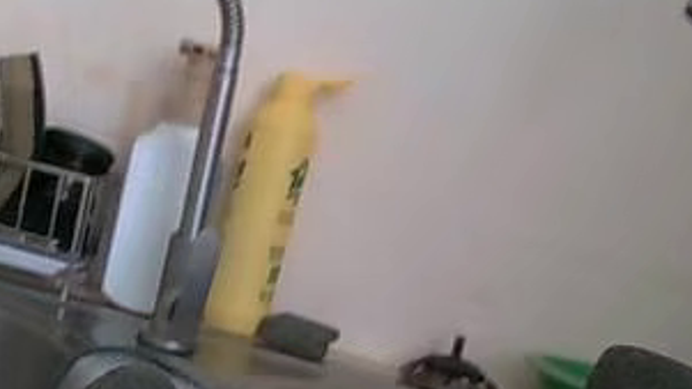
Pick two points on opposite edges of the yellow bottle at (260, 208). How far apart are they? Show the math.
True size ≈ 18.9 cm
Endpoints: (219, 328), (307, 78)
Size in pixels = √((307 - 219)² + (328 - 78)²) = 265 px
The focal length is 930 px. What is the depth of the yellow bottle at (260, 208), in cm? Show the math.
Distance from the camera = focal length × true size / size in pixels = 930 × 18.9 / 265 = 66.3 cm
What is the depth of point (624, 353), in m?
0.100
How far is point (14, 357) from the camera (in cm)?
58.2
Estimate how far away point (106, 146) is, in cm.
69.2
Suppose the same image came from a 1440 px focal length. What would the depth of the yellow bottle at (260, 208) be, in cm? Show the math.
Distance from the camera = focal length × true size / size in pixels = 1440 × 18.9 / 265 = 102.7 cm
